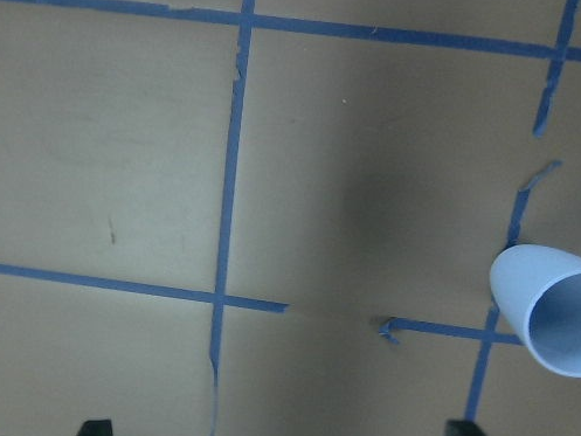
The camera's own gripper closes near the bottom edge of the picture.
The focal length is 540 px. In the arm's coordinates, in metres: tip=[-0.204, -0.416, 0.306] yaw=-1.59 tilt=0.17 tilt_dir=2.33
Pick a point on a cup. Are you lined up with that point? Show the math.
Cup: pixel (534, 296)
Going straight down, the gripper lands at: (292, 220)
Error right in the picture ~ 0.163 m
Error up in the picture ~ -0.031 m
Picture right, in the arm's axes = (cos(yaw), sin(yaw)) = (cos(-1.59), sin(-1.59)) = (-0.019, -1.000)
Picture up, in the arm's axes = (-sin(yaw), cos(yaw)) = (1.000, -0.019)
Move = error right * picture right + error up * picture up = 0.163 * (-0.019, -1.000) + (-0.031) * (1.000, -0.019) = (-0.034, -0.162) m
New position = tip + move = (-0.204, -0.416) + (-0.034, -0.162) = (-0.238, -0.578) m
Distance to move = sqrt((-0.034)**2 + (-0.162)**2) = 0.166 m
Lined up (within 0.02 m)? 0.166 >= 0.02, so no
